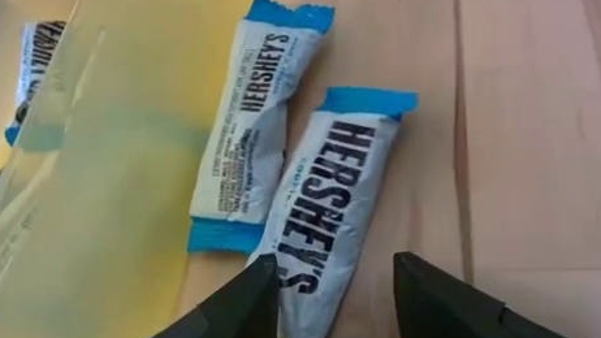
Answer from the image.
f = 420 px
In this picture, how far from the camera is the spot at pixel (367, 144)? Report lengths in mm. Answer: approx. 109 millimetres
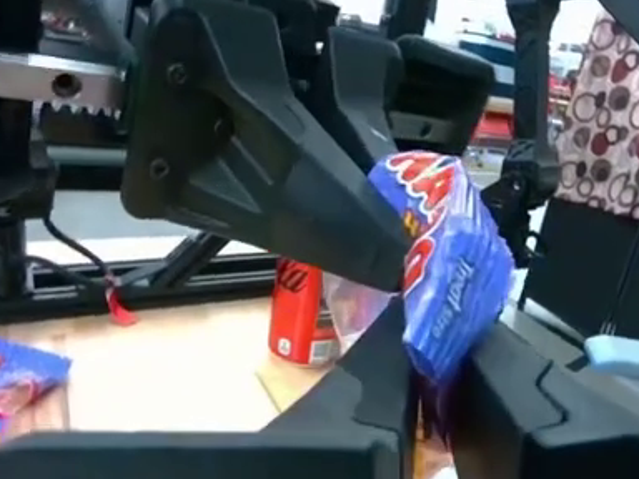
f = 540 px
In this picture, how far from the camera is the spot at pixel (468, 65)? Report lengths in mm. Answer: approx. 194 millimetres
